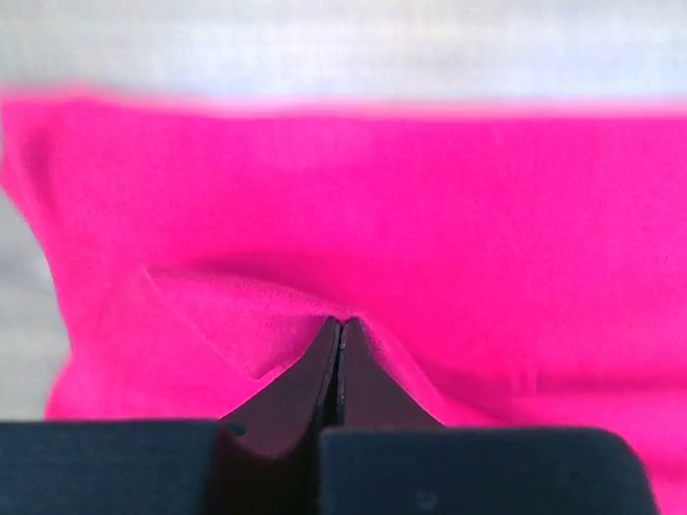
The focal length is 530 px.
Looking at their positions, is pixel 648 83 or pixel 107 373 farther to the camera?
pixel 107 373

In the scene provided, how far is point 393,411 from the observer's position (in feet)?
0.275

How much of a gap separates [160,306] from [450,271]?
0.443 ft

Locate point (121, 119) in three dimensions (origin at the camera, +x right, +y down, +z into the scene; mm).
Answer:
(-99, -61, 240)

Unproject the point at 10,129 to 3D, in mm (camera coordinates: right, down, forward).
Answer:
(-150, -57, 243)

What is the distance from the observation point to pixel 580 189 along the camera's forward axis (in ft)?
0.763

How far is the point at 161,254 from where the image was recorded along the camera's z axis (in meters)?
0.248

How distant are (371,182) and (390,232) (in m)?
0.024

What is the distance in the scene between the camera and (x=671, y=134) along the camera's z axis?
0.745ft

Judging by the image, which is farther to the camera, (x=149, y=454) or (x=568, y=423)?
(x=568, y=423)

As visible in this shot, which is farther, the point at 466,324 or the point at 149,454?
the point at 466,324

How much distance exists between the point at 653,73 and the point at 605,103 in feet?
0.078

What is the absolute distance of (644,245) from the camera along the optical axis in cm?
23.3

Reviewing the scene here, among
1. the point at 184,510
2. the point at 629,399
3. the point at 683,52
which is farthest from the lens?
the point at 629,399

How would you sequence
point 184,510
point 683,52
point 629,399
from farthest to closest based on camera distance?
point 629,399, point 683,52, point 184,510

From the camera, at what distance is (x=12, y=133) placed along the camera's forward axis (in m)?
0.243

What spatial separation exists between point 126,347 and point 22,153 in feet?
0.326

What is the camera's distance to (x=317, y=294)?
0.809 ft

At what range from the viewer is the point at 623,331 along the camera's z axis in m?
0.238

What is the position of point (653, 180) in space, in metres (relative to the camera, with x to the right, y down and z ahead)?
(0.139, -0.034, 0.230)

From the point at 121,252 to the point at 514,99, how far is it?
0.624ft

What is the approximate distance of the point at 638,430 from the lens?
243mm

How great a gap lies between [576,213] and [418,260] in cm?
7.4
